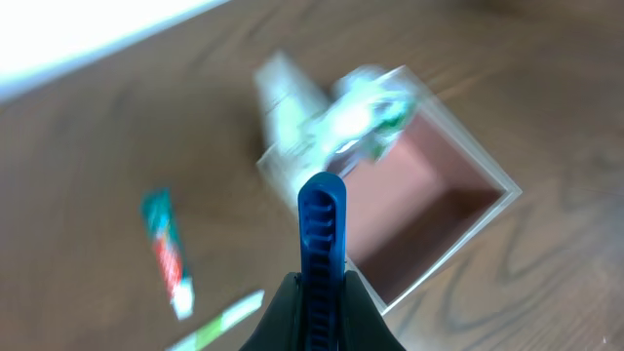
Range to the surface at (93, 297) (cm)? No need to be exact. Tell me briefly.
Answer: Depth: 35 cm.
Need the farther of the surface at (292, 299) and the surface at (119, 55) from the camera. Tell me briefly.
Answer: The surface at (119, 55), I'd say.
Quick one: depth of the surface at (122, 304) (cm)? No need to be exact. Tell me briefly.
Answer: Around 35 cm.
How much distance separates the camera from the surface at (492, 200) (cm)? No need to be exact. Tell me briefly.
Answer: Roughly 36 cm.
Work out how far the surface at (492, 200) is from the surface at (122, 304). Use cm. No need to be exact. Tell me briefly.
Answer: Roughly 43 cm.
